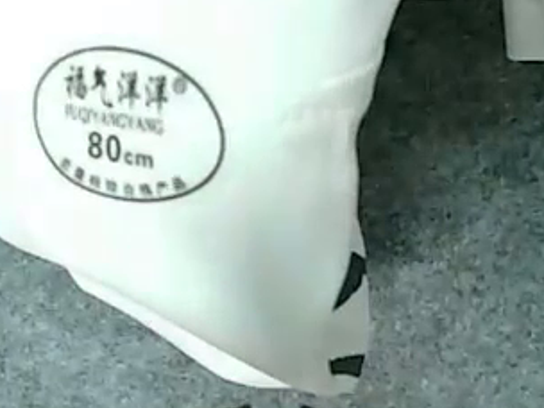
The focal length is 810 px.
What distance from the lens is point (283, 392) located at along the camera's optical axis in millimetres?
203

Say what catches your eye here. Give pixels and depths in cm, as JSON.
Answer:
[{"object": "white shirt", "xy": [178, 77], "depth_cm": 11.4}]

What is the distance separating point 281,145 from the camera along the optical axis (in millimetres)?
113

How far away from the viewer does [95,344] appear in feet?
0.671

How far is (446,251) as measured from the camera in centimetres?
19.1

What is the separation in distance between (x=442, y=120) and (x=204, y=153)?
8.6cm

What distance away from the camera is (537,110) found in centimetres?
18.3

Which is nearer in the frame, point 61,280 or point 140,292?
point 140,292

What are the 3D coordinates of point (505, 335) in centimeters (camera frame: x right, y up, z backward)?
(5.7, -3.2, -19.4)

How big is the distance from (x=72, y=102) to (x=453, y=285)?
0.353 feet

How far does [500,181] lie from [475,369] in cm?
4.7

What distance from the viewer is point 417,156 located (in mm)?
187

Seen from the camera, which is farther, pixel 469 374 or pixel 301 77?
pixel 469 374

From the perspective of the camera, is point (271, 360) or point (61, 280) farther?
point (61, 280)

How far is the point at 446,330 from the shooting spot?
195 mm

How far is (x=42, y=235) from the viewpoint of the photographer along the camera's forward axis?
132 mm

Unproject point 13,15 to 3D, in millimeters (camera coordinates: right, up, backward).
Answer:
(-38, 27, -124)

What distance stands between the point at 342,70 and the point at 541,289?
0.102m
